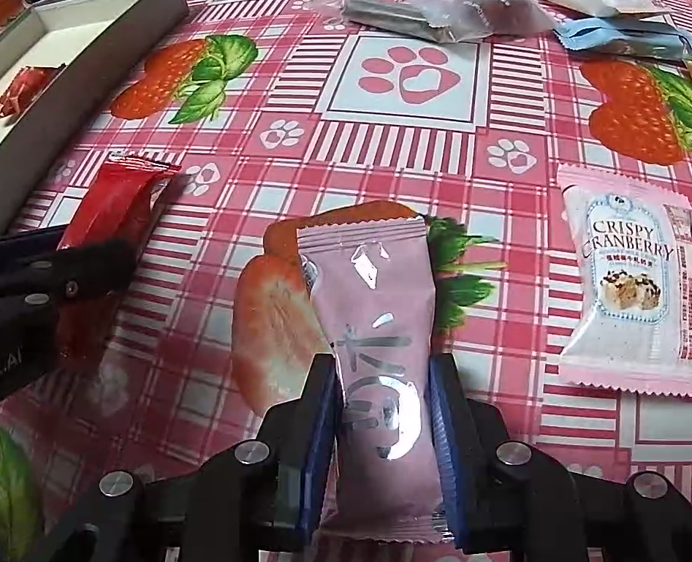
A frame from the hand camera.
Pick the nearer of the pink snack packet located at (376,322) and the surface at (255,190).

The pink snack packet located at (376,322)

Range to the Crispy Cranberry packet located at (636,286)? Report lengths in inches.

Approx. 4.4 in

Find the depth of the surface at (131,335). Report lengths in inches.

Approx. 5.9 in

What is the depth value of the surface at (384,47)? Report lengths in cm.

Approx. 20.7 cm

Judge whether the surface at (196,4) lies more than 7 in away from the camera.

Yes

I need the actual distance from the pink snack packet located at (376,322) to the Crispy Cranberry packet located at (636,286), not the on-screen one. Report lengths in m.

Approx. 0.076 m

